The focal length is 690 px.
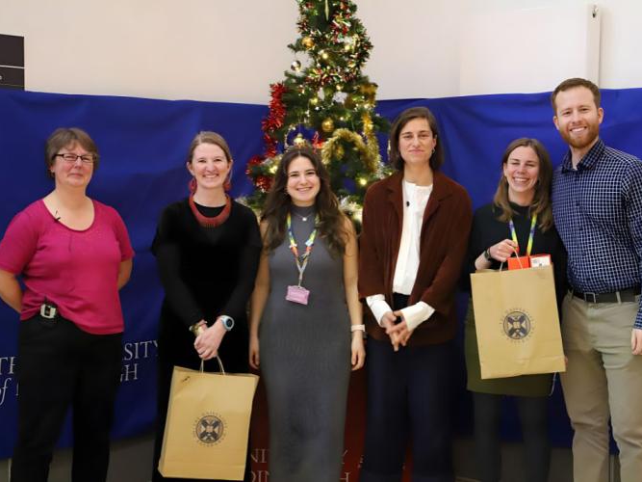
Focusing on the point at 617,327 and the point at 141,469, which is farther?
the point at 141,469

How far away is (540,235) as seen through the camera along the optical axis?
284cm

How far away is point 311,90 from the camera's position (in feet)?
12.0

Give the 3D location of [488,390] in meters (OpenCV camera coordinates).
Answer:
(0.70, 0.62, 2.87)

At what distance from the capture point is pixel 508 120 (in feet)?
12.2

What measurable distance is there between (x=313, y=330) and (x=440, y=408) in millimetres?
608

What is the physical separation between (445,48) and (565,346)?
85.8 inches

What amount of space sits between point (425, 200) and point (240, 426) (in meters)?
1.19

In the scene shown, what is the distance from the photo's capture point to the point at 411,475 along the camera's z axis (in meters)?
3.03

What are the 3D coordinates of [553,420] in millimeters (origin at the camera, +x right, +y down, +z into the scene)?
(1205, 929, 3570)

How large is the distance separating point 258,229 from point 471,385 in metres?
1.12

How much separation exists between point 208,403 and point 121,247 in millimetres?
837

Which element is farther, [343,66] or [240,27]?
[240,27]

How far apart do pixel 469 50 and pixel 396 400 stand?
217cm

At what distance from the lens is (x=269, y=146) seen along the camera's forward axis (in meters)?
3.77

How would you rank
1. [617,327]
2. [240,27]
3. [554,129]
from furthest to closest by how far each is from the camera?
[240,27] > [554,129] > [617,327]

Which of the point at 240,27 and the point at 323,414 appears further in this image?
the point at 240,27

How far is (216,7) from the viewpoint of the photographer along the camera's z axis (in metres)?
4.30

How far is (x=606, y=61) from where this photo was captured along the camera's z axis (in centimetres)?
367

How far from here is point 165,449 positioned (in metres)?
2.73

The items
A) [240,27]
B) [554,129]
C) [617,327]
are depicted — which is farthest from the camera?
[240,27]

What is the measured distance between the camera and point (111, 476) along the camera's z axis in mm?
3750

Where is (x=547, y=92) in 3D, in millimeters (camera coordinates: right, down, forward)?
(1214, -798, 3704)
